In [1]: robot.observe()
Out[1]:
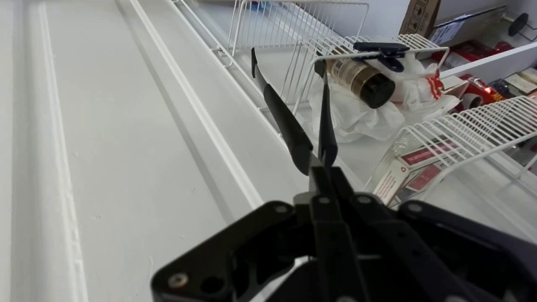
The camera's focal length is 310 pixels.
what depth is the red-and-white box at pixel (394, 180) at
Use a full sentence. The range from the camera to the red-and-white box at pixel (394, 180) is 28.7 centimeters.
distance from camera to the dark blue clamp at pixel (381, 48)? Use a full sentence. From the viewpoint of this photo, the dark blue clamp at pixel (381, 48) is 40.9 centimeters away.
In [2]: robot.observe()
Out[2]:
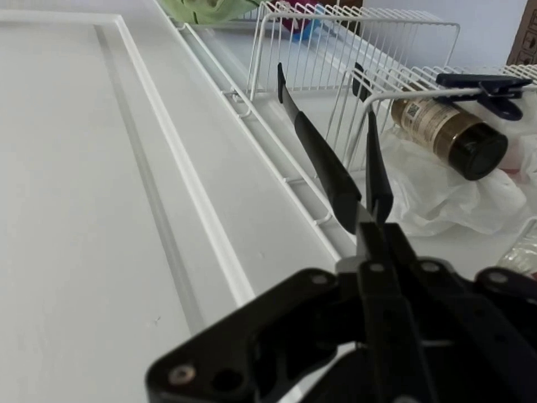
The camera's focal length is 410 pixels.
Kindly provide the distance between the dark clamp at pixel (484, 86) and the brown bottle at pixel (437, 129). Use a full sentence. Taking depth into account, the dark clamp at pixel (484, 86) and the brown bottle at pixel (437, 129) are 4.9 centimeters apart.
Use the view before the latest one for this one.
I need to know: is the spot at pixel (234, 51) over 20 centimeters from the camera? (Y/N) Y
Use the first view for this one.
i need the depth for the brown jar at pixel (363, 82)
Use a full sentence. The camera sees the brown jar at pixel (363, 82) at a depth of 41.0 centimeters.
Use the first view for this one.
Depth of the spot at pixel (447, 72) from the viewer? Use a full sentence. Measured from the camera, the spot at pixel (447, 72) is 81.5 centimeters away.
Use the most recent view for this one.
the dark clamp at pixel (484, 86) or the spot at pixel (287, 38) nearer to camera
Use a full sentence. Comparing the dark clamp at pixel (484, 86) with the spot at pixel (287, 38), the nearer to the camera is the dark clamp at pixel (484, 86).
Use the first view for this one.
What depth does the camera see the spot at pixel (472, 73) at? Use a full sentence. The spot at pixel (472, 73) appears at a camera distance of 87.7 centimeters.
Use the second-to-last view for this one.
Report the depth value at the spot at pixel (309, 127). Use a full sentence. Relative to the camera, the spot at pixel (309, 127) sits at a depth of 44.9 centimeters.
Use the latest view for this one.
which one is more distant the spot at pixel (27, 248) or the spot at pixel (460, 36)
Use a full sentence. Between the spot at pixel (27, 248) and the spot at pixel (460, 36), the object deeper in the scene is the spot at pixel (460, 36).
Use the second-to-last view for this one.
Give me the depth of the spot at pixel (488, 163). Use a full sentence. The distance between the lens and the spot at pixel (488, 163) is 48.5 centimeters.
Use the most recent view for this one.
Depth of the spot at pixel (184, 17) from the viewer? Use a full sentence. The photo places the spot at pixel (184, 17) at a depth of 64.2 centimeters.
